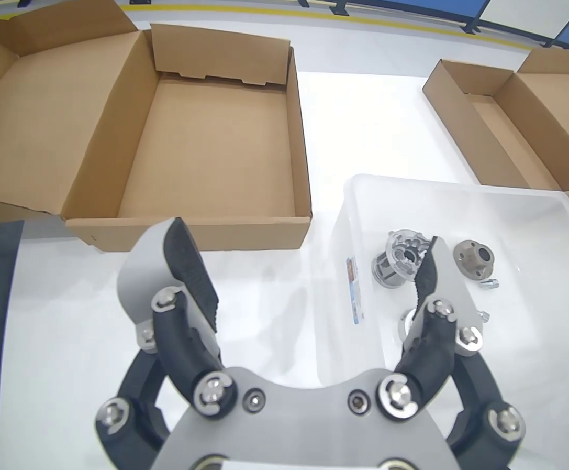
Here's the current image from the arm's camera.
Depth of the flanged hub at (472, 256) from the viewer in millimetres?
314 millimeters
Distance from camera to the surface at (470, 336): does it exceed 200 millimeters?
no
If you measured from the camera, how much farther would the surface at (231, 167) be than the ribbed metal cage hub at (398, 258) in millimetres?
88 millimeters
Between the surface at (97, 402) and the surface at (545, 213), what's closest to the camera?
the surface at (97, 402)
